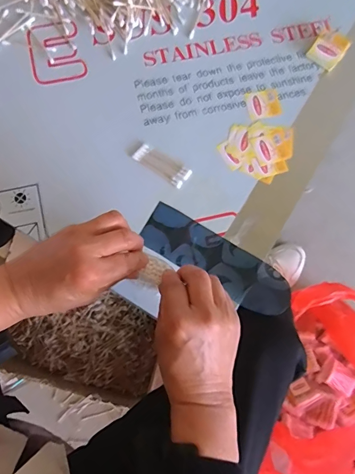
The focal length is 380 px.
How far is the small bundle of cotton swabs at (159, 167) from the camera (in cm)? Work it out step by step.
Edges: (136, 148), (186, 180)
Real size ≈ 7.5 cm
Apparent size = sqrt((186 - 136)^2 + (180 - 148)^2) = 59 px
Distance from the camera = focal length * real size / apparent size = 380 * 7.5 / 59 = 48.3 cm
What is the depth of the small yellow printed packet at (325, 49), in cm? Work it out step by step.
Edges: (340, 32), (317, 65)
Real size ≈ 5.4 cm
Apparent size = sqrt((340 - 317)^2 + (65 - 32)^2) = 40 px
Distance from the camera = focal length * real size / apparent size = 380 * 5.4 / 40 = 51.3 cm
